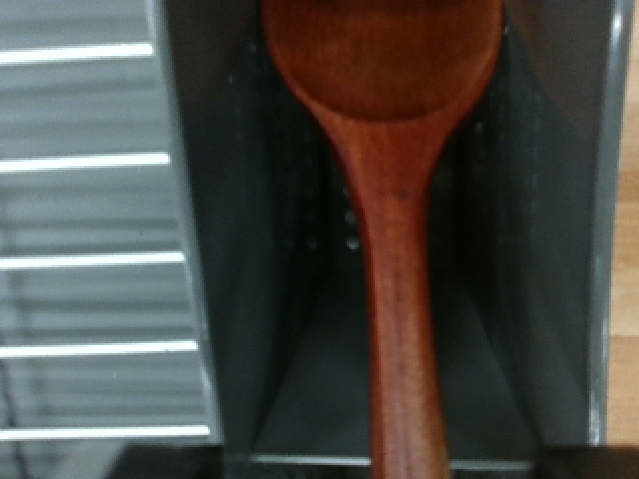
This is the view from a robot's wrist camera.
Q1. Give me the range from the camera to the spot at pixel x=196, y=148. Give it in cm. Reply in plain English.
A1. It's 8.2cm away.

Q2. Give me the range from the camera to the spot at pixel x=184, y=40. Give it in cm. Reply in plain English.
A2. It's 7.9cm away.

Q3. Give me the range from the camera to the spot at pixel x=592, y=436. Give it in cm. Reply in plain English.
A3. It's 8.1cm away.

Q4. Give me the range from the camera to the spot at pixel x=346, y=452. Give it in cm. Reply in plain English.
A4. It's 10.2cm away.

